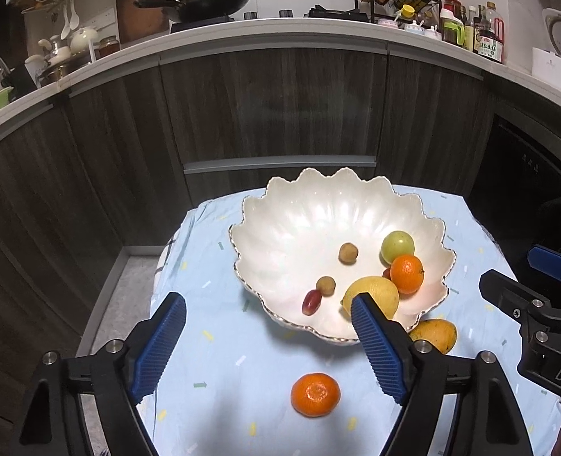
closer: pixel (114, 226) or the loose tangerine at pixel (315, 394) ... loose tangerine at pixel (315, 394)
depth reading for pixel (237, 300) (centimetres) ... 29.7
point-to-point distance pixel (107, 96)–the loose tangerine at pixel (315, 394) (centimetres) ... 81.5
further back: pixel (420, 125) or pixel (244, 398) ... pixel (420, 125)
